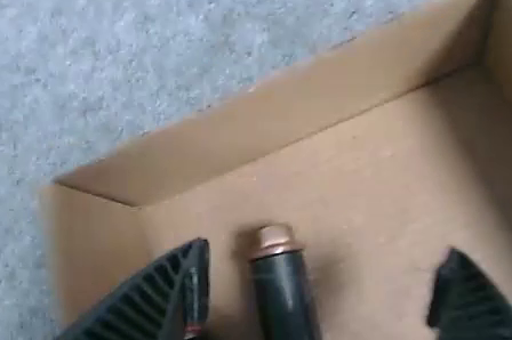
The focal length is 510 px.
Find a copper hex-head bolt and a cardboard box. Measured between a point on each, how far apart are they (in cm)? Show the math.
Copper hex-head bolt: at (287, 310), depth ≈ 15.9 cm
Cardboard box: at (445, 129), depth ≈ 17.6 cm
Difference across the image ≈ 7.9 cm
Depth difference = 17.6 - 15.9 = 1.7 cm
Distance = sqrt(difference across the image^2 + depth difference^2) = sqrt(7.9^2 + 1.7^2) = 8.1 cm
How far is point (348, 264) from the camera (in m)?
0.17
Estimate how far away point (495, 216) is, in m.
0.16
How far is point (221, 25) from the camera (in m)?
0.22
